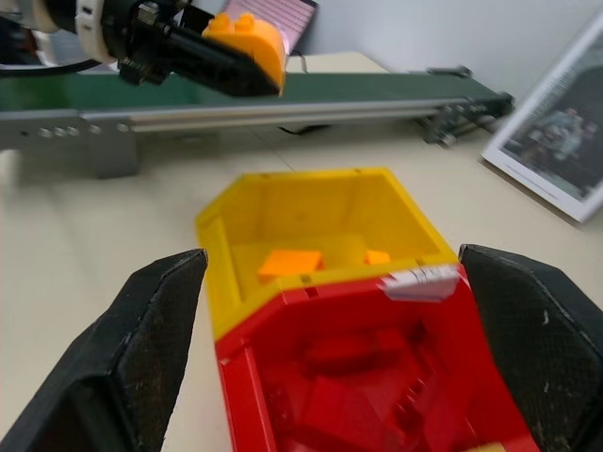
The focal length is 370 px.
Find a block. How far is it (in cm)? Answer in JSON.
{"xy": [284, 263], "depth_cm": 31.3}
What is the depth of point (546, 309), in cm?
6.9
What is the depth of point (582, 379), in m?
0.060
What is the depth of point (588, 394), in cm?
6.0
